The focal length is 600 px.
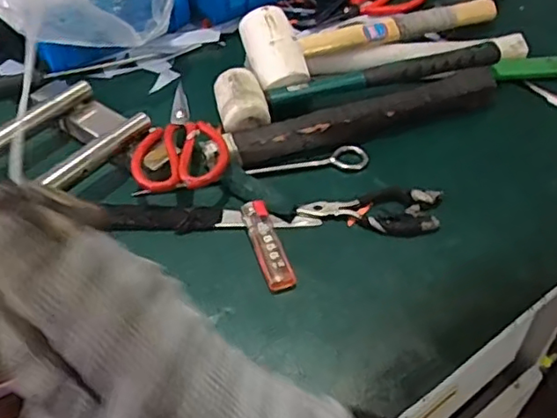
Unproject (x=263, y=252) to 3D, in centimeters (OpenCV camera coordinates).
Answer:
(-1.2, 3.5, 49.0)

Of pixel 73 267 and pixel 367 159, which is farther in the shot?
pixel 367 159

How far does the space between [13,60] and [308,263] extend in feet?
1.530

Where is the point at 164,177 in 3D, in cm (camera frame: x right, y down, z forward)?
(-10.3, -2.9, 53.8)

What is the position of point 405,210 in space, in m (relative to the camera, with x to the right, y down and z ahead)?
(0.109, 0.002, 0.522)

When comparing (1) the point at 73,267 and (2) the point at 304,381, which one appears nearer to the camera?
(1) the point at 73,267

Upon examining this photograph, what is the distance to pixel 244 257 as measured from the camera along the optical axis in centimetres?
48.9

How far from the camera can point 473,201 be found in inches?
20.84

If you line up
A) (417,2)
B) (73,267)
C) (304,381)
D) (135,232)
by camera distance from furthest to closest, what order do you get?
(417,2), (135,232), (304,381), (73,267)

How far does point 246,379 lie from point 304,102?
1.422 feet

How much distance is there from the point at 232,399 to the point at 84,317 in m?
0.056

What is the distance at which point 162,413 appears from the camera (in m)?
0.181

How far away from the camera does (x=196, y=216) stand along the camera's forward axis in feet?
1.687

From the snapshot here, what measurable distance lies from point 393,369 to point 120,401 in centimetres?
28.6

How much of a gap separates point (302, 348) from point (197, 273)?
4.11 inches

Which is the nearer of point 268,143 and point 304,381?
point 304,381

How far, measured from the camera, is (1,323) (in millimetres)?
189

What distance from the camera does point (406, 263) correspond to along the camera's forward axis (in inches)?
19.24

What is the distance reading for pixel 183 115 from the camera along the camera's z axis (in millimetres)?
578

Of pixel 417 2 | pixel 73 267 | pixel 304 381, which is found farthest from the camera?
pixel 417 2

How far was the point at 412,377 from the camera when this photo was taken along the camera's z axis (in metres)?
0.422

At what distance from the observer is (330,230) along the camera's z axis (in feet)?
1.680

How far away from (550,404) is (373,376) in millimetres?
846
